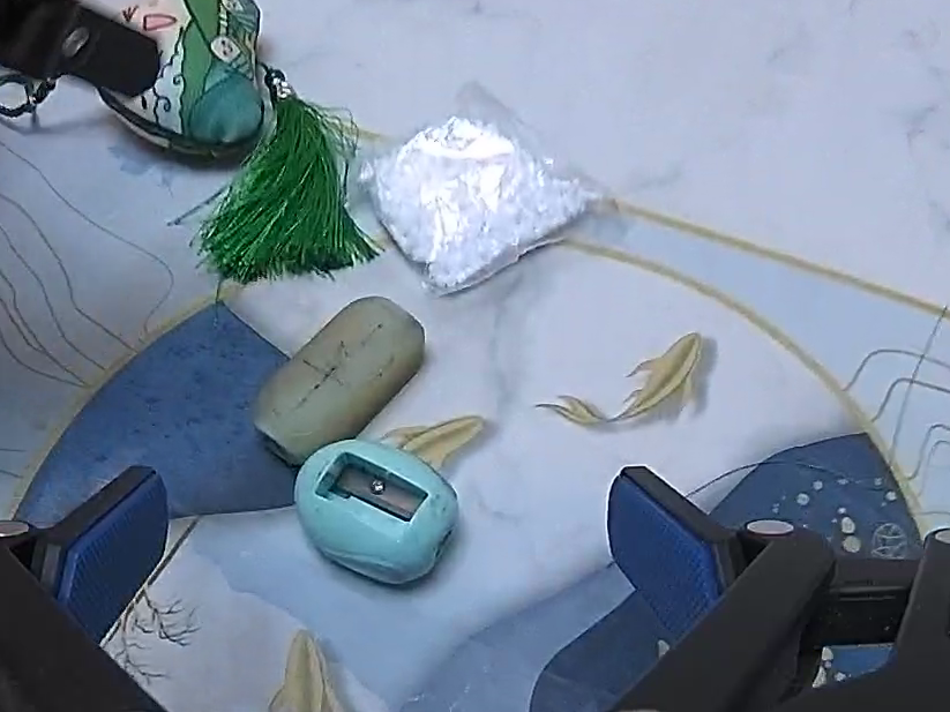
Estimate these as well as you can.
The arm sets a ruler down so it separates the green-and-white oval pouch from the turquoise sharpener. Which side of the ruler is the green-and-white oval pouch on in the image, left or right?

left

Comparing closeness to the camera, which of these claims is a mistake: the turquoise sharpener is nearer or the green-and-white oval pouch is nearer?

the green-and-white oval pouch is nearer

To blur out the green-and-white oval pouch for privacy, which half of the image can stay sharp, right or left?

right

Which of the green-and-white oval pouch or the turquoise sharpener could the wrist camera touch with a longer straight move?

the green-and-white oval pouch

